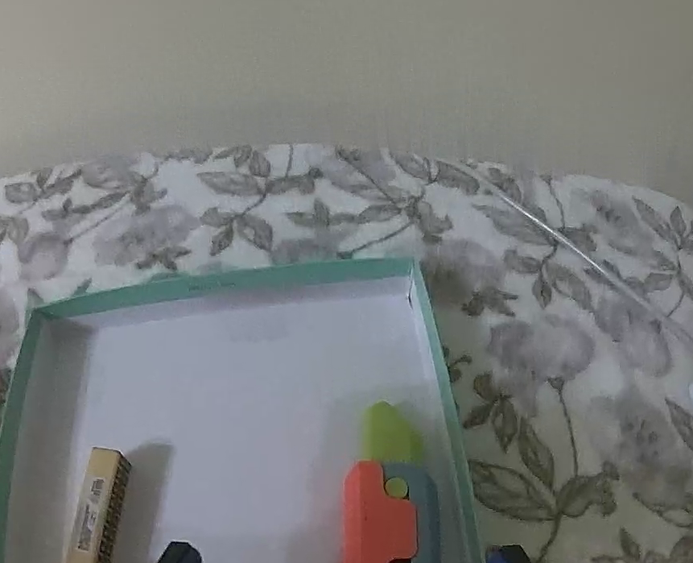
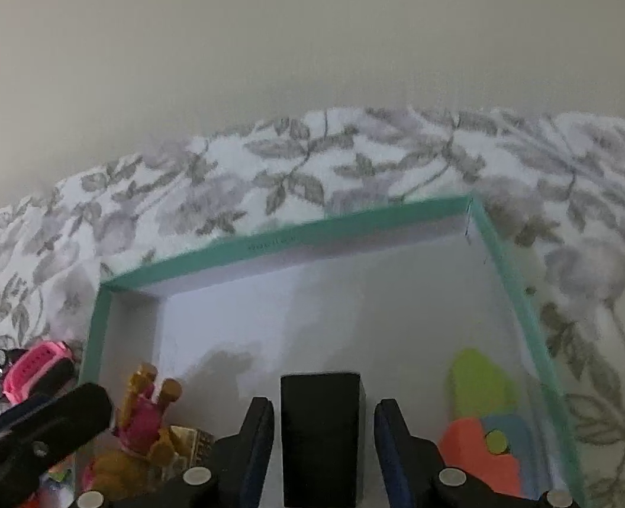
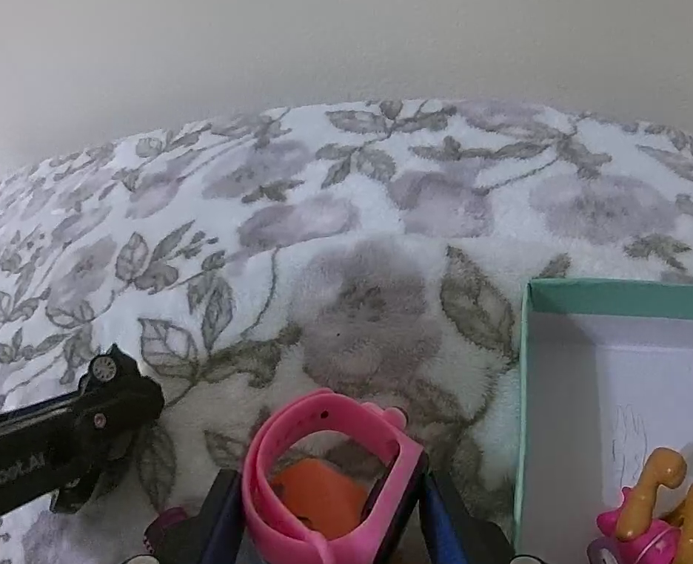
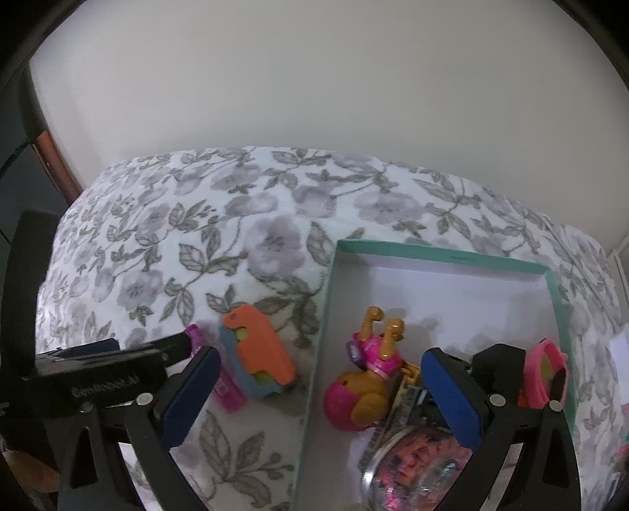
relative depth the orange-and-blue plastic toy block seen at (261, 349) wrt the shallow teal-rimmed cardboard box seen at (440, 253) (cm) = -3
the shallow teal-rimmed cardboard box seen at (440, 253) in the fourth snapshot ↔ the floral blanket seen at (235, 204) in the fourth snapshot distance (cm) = 23
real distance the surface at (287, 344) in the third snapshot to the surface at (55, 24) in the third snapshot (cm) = 49
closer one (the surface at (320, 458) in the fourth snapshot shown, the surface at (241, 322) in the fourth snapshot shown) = surface at (320, 458) in the fourth snapshot shown
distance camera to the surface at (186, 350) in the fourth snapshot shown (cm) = 14
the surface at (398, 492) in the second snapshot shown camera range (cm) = 7
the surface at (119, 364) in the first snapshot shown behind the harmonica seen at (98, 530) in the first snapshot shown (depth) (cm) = 8
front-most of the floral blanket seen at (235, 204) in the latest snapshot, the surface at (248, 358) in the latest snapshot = surface at (248, 358) in the latest snapshot
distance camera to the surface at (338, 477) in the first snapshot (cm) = 22
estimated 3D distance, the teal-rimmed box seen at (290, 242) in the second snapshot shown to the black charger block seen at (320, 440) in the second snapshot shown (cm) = 11
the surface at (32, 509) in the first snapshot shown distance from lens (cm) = 20
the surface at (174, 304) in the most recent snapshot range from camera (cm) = 21
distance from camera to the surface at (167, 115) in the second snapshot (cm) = 35
